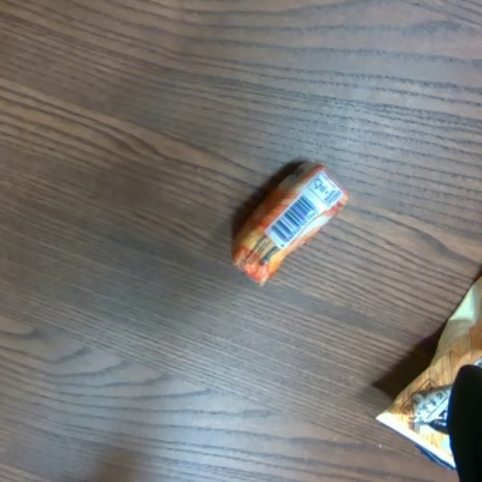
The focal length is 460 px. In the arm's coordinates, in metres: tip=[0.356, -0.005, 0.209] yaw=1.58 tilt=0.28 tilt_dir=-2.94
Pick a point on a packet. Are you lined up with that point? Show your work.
Packet: at (306, 200)
Going straight down, the gripper lands at: (218, 223)
Gap right in the picture ~ 0.048 m
Gap up in the picture ~ 0.022 m
Picture right, in the arm's axes = (cos(yaw), sin(yaw)) = (cos(1.58), sin(1.58)) = (-0.009, 1.000)
Picture up, in the arm's axes = (-sin(yaw), cos(yaw)) = (-1.000, -0.009)
Move = gap right * picture right + gap up * picture up = 0.048 * (-0.009, 1.000) + 0.022 * (-1.000, -0.009) = (-0.022, 0.048) m
New position = tip + move = (0.356, -0.005) + (-0.022, 0.048) = (0.334, 0.043) m
Distance to move = sqrt((-0.022)**2 + 0.048**2) = 0.053 m
Lined up (within 0.02 m)? 0.053 >= 0.02, so no
